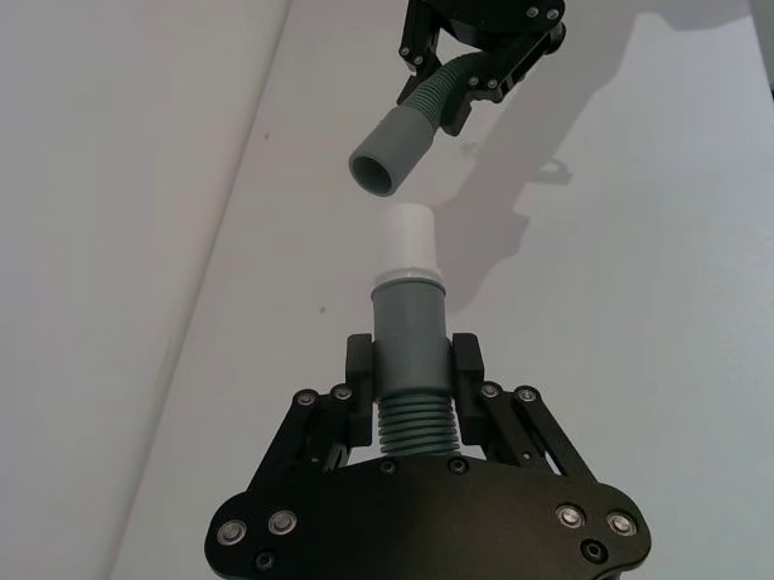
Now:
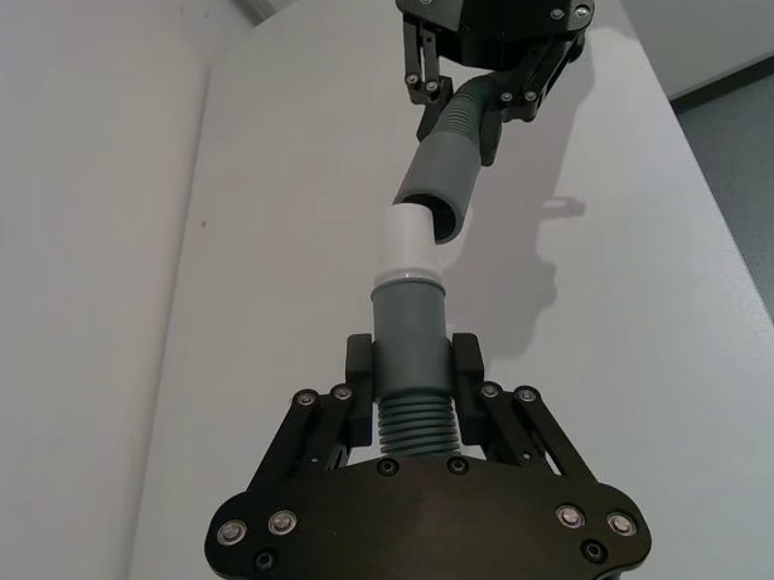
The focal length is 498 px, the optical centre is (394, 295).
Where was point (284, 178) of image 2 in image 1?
[355, 101]
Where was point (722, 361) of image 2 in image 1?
[765, 329]
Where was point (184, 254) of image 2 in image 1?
[250, 163]
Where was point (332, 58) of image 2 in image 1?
out of view
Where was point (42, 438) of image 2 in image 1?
[103, 302]
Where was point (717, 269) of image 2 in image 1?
out of view
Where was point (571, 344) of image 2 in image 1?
[610, 293]
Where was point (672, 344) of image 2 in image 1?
[715, 306]
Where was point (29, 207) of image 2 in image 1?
[117, 91]
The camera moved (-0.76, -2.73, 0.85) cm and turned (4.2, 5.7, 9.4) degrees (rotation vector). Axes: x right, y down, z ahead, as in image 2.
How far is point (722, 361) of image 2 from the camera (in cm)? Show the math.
Same point in image 1: (765, 329)
Lens distortion: small
With the camera's turn undone = (765, 329) rotated by (-4.2, -5.7, -9.4) degrees = (698, 309)
Shift in y = 309 − 361 = -52 px
Pixels from centre = 309 − 295 = 14 px
Depth = (focal length × move down − pixels from centre × move ahead) / shift = (498 × (-2.73) − 14 × 0.85) / (-52) = (-1359.54 − 11.9) / (-52) = -1371.44 / (-52) = 26.4 cm
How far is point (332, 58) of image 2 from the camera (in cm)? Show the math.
Same point in image 1: out of view, so can't triangulate
Depth by eye ≈ 51.4 cm
